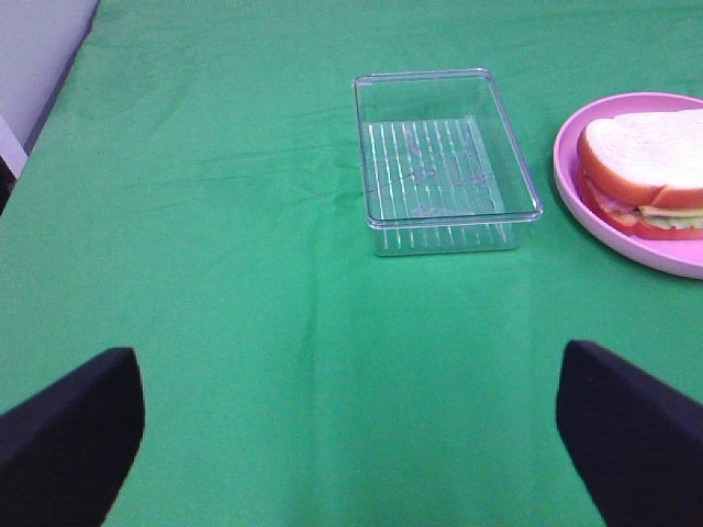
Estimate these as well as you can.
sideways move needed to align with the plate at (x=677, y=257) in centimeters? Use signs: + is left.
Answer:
-24
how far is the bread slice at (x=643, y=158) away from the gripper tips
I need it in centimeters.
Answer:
40
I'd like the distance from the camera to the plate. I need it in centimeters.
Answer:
40
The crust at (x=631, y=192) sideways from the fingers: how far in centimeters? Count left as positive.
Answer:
-22
